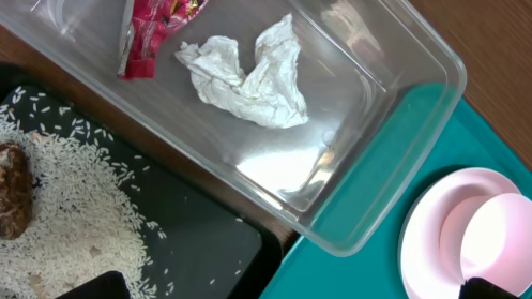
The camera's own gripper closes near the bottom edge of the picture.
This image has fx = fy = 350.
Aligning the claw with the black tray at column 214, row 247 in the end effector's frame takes 7.7 centimeters left and 13.9 centimeters down.
